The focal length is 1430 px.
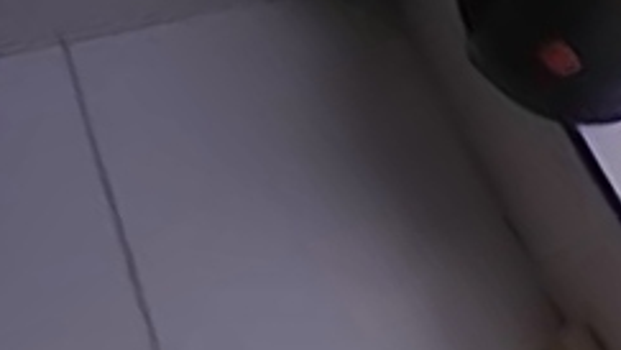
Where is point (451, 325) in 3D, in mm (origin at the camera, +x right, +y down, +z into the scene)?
(97, 104, 1007)

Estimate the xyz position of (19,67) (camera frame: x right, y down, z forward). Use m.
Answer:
(-0.185, -0.068, 0.897)

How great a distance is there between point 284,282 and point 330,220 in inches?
2.15

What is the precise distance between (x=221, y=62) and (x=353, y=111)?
3.83 inches

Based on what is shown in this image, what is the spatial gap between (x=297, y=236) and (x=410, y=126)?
11.2cm

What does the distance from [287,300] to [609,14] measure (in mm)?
376

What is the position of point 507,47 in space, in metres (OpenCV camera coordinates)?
(0.104, -0.068, 0.761)

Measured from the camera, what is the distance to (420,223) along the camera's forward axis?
100.3cm

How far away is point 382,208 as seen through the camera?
3.299 ft

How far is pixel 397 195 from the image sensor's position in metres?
1.001

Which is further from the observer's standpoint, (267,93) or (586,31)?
(267,93)

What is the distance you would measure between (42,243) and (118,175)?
0.089 m

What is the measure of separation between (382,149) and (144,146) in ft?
0.539

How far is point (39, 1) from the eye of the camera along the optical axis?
41.33 inches

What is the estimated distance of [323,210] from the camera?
1.007 m

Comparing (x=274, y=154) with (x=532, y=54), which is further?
(x=274, y=154)

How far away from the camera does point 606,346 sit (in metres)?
0.777

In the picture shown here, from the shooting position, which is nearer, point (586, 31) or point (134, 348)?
point (586, 31)

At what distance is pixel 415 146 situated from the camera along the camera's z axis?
988 millimetres

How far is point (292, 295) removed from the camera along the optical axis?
3.329 feet

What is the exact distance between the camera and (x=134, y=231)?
100.2 cm
